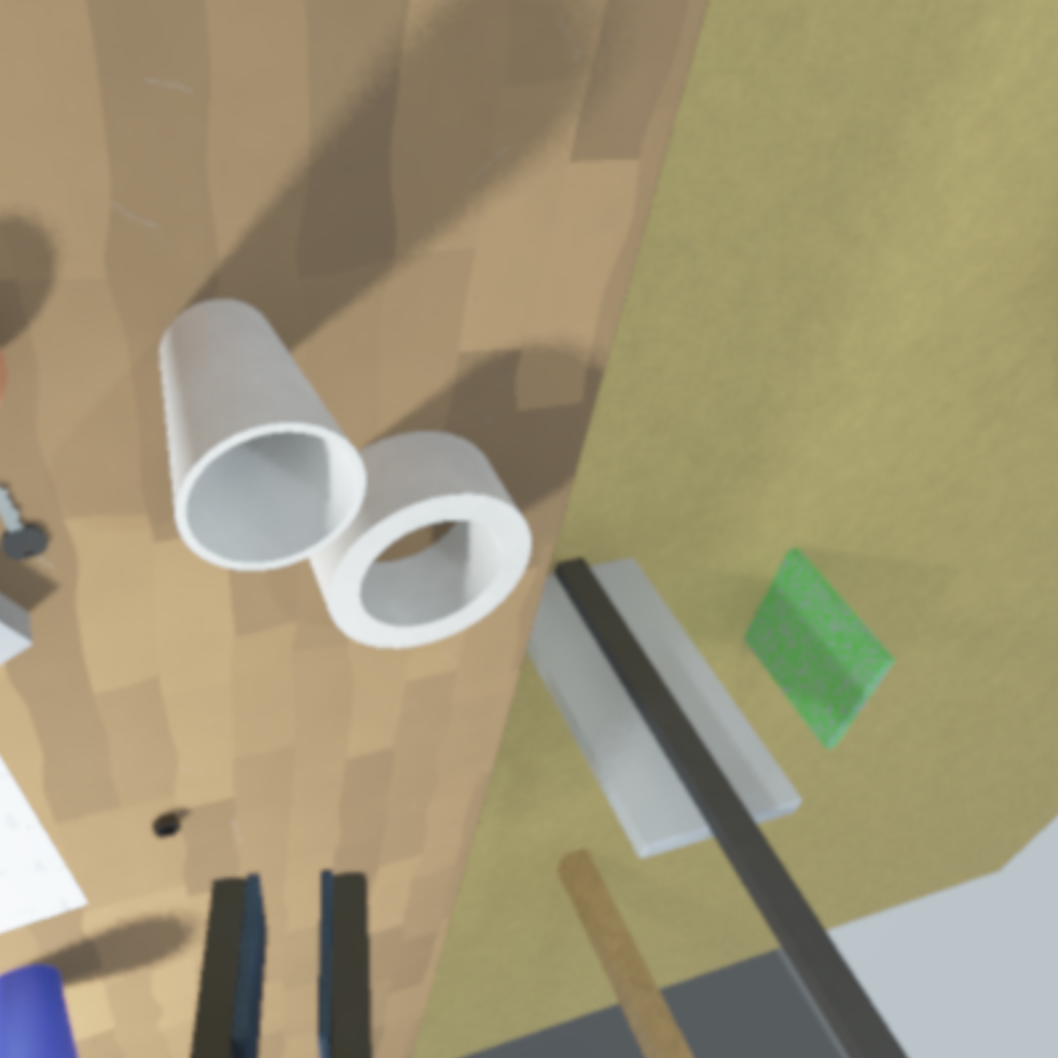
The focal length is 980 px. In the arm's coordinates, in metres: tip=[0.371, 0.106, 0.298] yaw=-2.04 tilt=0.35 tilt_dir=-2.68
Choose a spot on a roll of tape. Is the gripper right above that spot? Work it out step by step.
Roll of tape: at (435, 574)
Spot straight below the gripper: (55, 28)
Offset right in the image ≈ 0.130 m
Offset up in the image ≈ -0.291 m
Image right, in the arm's axes = (cos(yaw), sin(yaw)) = (cos(-2.04), sin(-2.04)) = (-0.452, -0.892)
Image up, in the arm's axes = (-sin(yaw), cos(yaw)) = (0.892, -0.452)
Move = offset right · image right + offset up · image up = 0.130 · (-0.452, -0.892) + (-0.291) · (0.892, -0.452) = (-0.318, 0.016) m
Target = tip + move = (0.371, 0.106) + (-0.318, 0.016) = (0.053, 0.122) m
Distance to move = √((-0.318)² + 0.016²) = 0.318 m
Lined up (within 0.02 m)? 0.318 ≥ 0.02, so no
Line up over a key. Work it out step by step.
Key: at (17, 531)
Spot straight below the gripper: (55, 28)
Offset right in the image ≈ -0.068 m
Offset up in the image ≈ -0.206 m
Image right, in the arm's axes = (cos(yaw), sin(yaw)) = (cos(-2.04), sin(-2.04)) = (-0.452, -0.892)
Image up, in the arm's axes = (-sin(yaw), cos(yaw)) = (0.892, -0.452)
Move = offset right · image right + offset up · image up = -0.068 · (-0.452, -0.892) + (-0.206) · (0.892, -0.452) = (-0.153, 0.154) m
Target = tip + move = (0.371, 0.106) + (-0.153, 0.154) = (0.218, 0.260) m
Distance to move = √((-0.153)² + 0.154²) = 0.217 m
Lined up to begin with (within 0.02 m)? 0.217 ≥ 0.02, so no
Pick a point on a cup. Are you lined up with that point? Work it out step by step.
Cup: at (262, 475)
Spot straight below the gripper: (55, 28)
Offset right in the image ≈ 0.038 m
Offset up in the image ≈ -0.159 m
Image right, in the arm's axes = (cos(yaw), sin(yaw)) = (cos(-2.04), sin(-2.04)) = (-0.452, -0.892)
Image up, in the arm's axes = (-sin(yaw), cos(yaw)) = (0.892, -0.452)
Move = offset right · image right + offset up · image up = 0.038 · (-0.452, -0.892) + (-0.159) · (0.892, -0.452) = (-0.159, 0.038) m
Target = tip + move = (0.371, 0.106) + (-0.159, 0.038) = (0.212, 0.144) m
Distance to move = √((-0.159)² + 0.038²) = 0.163 m
Lined up (within 0.02 m)? 0.163 ≥ 0.02, so no
